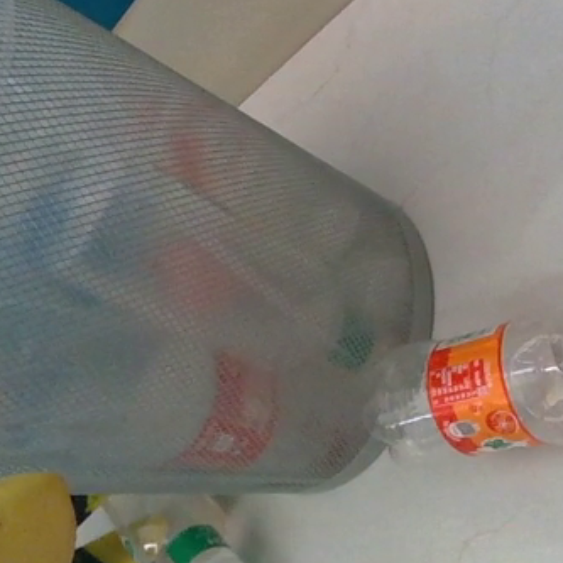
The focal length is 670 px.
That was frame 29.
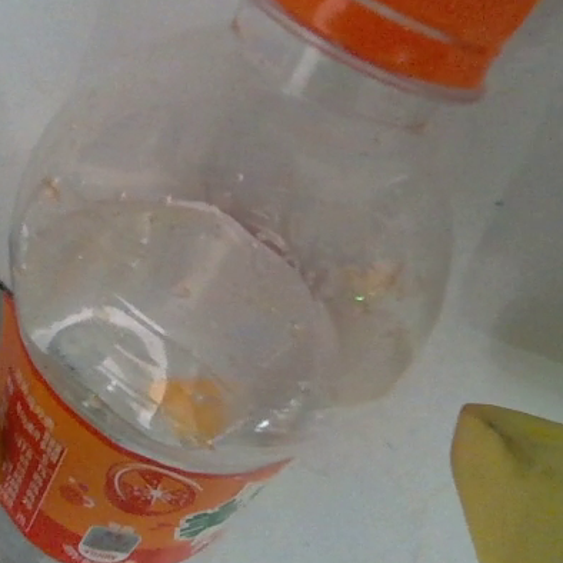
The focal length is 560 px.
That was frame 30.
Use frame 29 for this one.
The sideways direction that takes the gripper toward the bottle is right.
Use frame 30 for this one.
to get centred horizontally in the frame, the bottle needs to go right.
